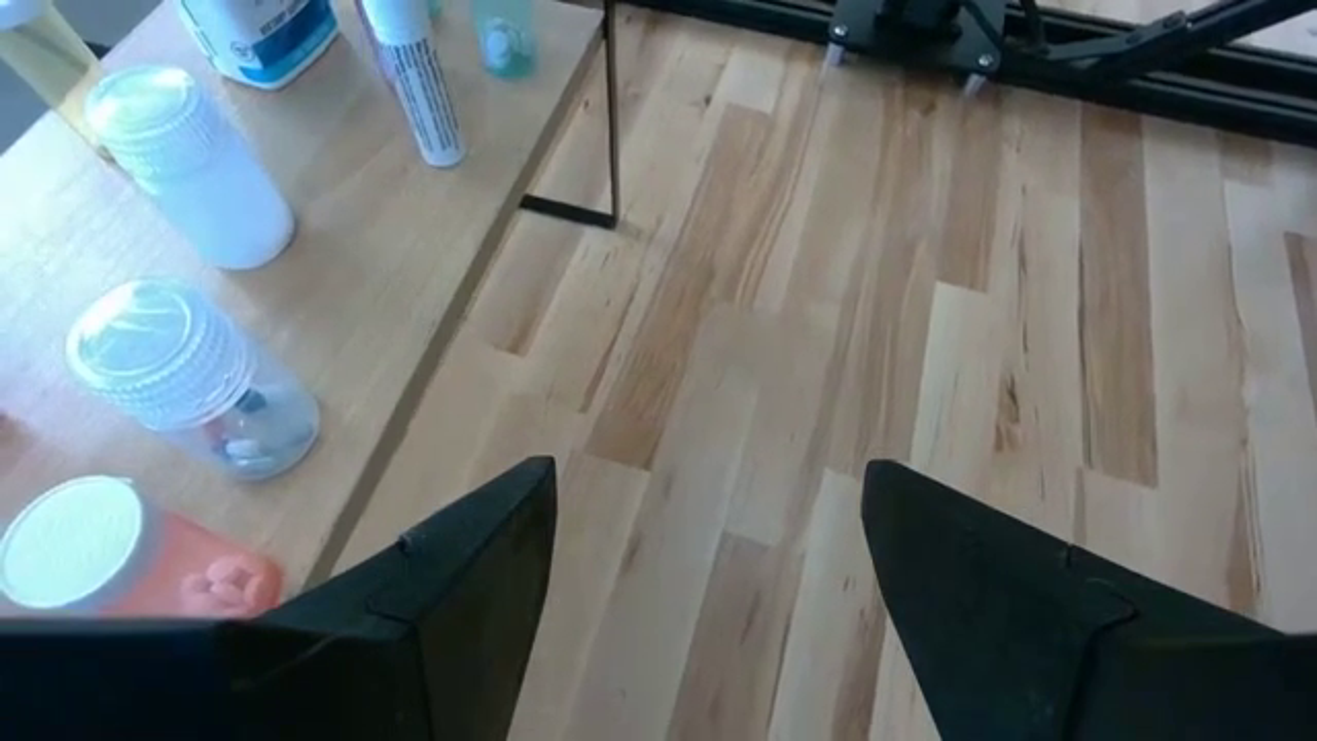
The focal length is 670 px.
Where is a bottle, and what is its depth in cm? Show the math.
Pixel: (175, 145)
Opposite edges: (153, 198), (235, 130)
Apparent size = sqrt((235 - 153)^2 + (198 - 130)^2) = 107 px
True size ≈ 3.3 cm
Depth = focal length * true size / apparent size = 670 * 3.3 / 107 = 20.7 cm
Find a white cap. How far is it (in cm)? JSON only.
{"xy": [70, 542], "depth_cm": 13.3}
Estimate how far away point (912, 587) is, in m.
0.092
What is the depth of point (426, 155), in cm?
25.5
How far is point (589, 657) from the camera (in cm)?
31.6
